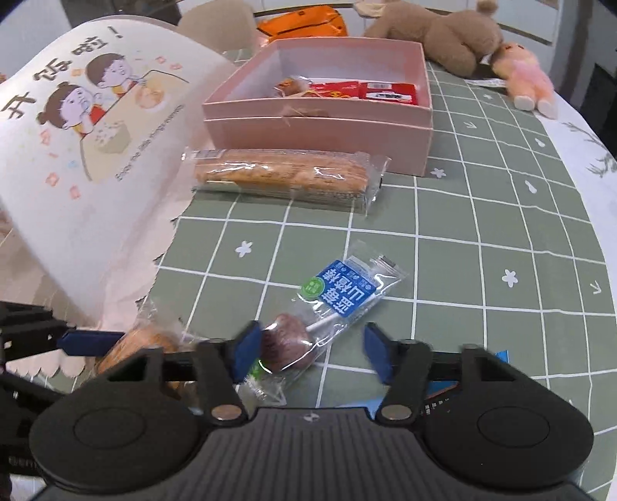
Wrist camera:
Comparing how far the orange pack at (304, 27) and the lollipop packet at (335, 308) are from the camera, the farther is the orange pack.
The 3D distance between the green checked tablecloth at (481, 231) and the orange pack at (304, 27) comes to 42.5 cm.
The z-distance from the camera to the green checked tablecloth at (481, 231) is 19.5 cm.
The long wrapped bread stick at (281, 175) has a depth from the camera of 21.3 cm.
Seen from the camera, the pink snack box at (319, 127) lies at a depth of 21.2 cm.
